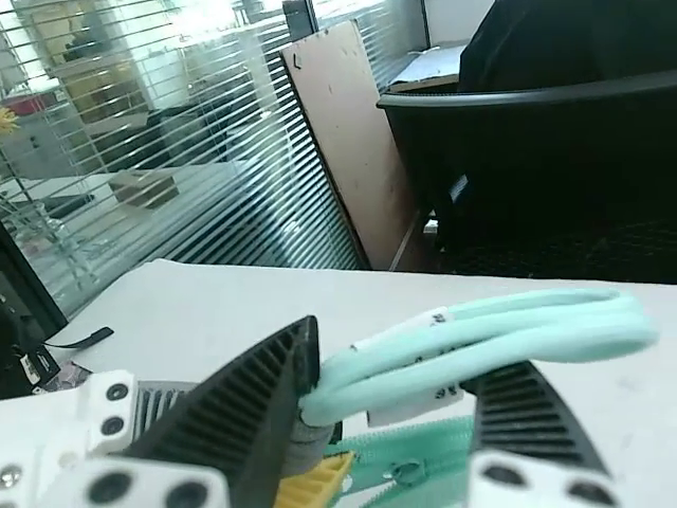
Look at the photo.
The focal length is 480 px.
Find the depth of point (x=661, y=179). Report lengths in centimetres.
Approximately 54.9 centimetres
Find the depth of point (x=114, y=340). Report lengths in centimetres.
Approximately 63.4 centimetres
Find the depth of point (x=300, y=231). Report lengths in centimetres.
Approximately 118.7 centimetres
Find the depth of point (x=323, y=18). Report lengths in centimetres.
Approximately 120.6 centimetres
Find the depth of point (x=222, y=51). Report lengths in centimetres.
Approximately 99.0 centimetres
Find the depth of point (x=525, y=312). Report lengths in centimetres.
Approximately 11.4 centimetres
